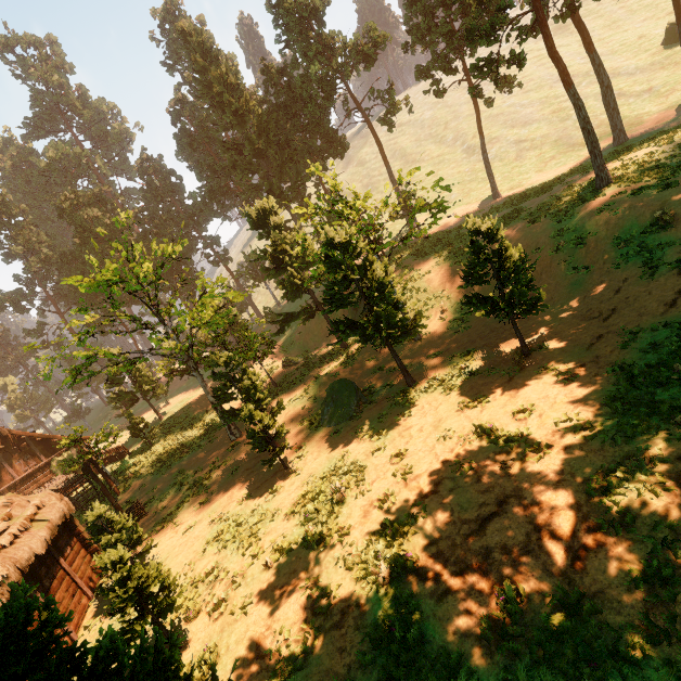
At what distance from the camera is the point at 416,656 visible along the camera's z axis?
689 cm

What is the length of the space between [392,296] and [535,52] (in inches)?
3088

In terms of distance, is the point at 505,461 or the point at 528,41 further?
the point at 528,41

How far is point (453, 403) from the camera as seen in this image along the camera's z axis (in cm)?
1422

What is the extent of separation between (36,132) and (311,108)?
58.7 meters

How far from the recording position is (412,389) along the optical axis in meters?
17.3

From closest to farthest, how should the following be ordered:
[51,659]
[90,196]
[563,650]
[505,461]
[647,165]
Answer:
[51,659]
[563,650]
[505,461]
[647,165]
[90,196]

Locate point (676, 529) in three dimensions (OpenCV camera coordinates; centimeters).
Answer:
(633, 356, 651)

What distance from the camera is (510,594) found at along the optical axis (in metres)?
6.73

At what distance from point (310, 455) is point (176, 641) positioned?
11264mm

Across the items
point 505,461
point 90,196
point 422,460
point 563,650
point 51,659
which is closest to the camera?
point 51,659

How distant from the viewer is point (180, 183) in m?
54.4

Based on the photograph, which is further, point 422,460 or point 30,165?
point 30,165

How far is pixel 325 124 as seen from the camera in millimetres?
40577

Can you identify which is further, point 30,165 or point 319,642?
point 30,165

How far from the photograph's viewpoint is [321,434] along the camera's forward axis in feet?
59.0

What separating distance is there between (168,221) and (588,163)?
53.4 meters

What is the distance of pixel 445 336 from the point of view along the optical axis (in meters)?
21.3

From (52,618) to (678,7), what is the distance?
4822cm

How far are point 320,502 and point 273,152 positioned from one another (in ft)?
136

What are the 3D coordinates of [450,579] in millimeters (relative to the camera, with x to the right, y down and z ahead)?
(2504, 5425, 7887)

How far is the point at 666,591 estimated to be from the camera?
5.74 meters

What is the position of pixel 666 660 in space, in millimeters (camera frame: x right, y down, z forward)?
(4792, 4708, 5093)
